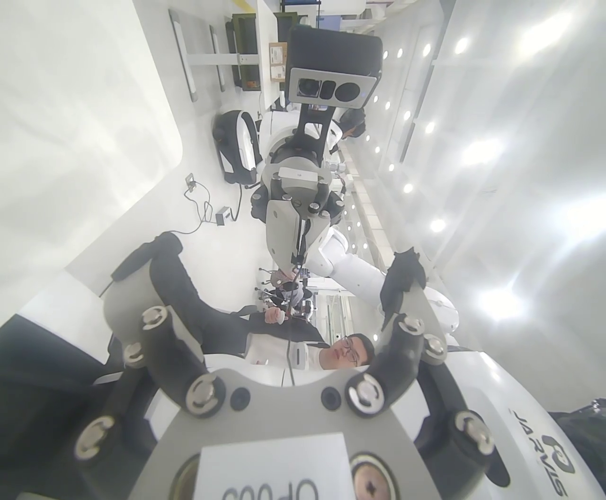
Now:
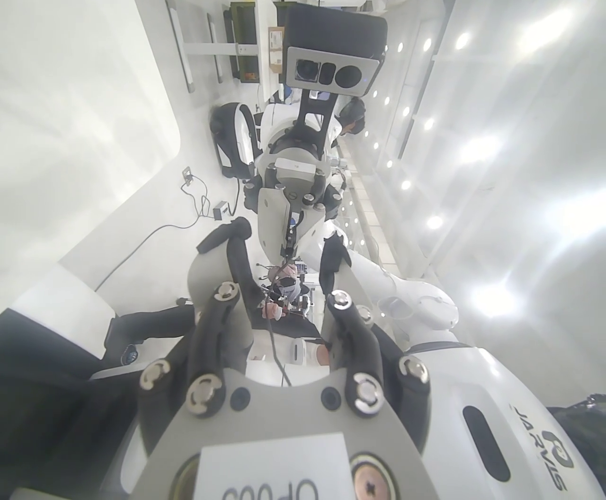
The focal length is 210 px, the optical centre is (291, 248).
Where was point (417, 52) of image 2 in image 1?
[416, 57]
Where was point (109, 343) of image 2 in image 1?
[112, 349]
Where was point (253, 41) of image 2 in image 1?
[254, 51]
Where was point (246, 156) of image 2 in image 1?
[248, 162]
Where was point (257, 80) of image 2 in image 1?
[259, 88]
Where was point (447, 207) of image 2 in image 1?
[450, 209]
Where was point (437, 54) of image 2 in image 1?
[436, 58]
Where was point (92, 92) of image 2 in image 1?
[97, 105]
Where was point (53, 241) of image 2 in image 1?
[58, 247]
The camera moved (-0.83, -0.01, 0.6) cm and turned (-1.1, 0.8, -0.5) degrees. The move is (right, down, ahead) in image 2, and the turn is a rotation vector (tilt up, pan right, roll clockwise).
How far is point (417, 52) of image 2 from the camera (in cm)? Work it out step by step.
Same point in image 1: (416, 57)
Lens distortion: small
With the camera's turn undone = (416, 57) rotated by (1.1, -0.8, 0.5) degrees = (416, 52)
Parallax in x = 416 − 417 = -1 px, too small to triangulate
Depth by eye ≈ 469.1 cm
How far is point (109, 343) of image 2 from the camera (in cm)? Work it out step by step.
Same point in image 1: (112, 349)
Lens distortion: small
With the camera's turn undone = (112, 349) rotated by (1.1, -0.8, 0.5) degrees = (108, 344)
Parallax in x = 108 − 109 = -1 px, too small to triangulate
Depth by eye ≈ 65.6 cm
